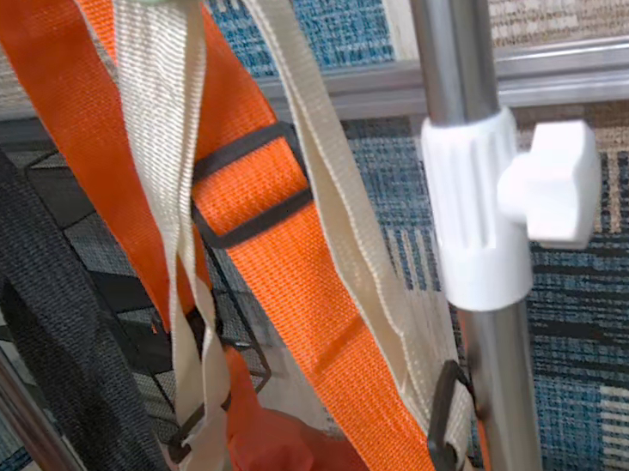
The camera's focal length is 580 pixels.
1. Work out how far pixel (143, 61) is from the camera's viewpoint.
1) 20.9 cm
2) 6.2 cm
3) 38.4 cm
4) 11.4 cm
1)
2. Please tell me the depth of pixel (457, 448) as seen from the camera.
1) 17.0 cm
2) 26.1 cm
1)
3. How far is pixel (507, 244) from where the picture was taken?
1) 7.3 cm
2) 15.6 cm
2)
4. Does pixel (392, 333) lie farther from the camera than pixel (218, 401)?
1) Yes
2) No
2)
